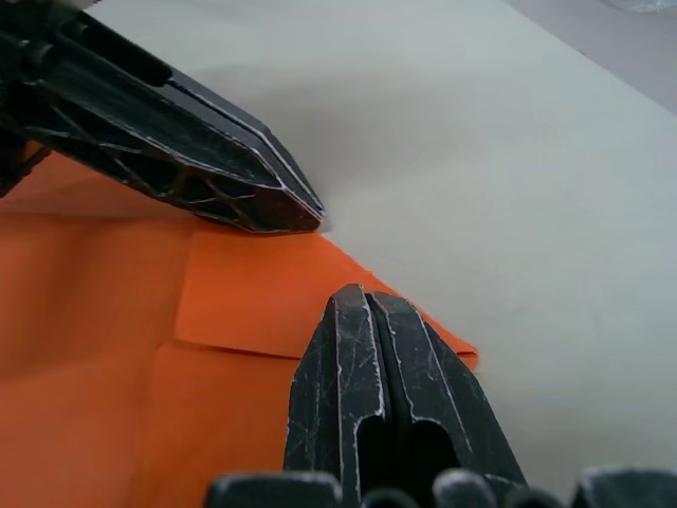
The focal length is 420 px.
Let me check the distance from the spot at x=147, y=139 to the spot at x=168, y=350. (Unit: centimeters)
5.0 cm.

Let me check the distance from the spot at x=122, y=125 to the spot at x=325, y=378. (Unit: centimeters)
6.9 cm.

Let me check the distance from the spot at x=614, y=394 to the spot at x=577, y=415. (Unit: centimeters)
1.2 cm.

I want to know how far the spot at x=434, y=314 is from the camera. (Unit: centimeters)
10.7 cm.

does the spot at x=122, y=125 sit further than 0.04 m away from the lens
Yep.

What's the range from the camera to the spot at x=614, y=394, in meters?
0.096 m.

